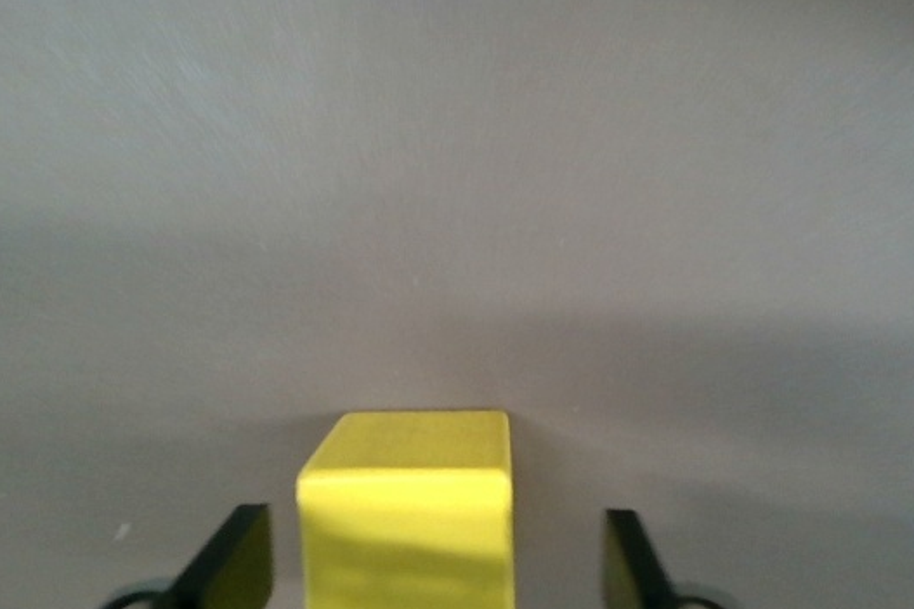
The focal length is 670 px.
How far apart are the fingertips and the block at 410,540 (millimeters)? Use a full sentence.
Measured from the fingertips, the block at 410,540 is 11 millimeters away.
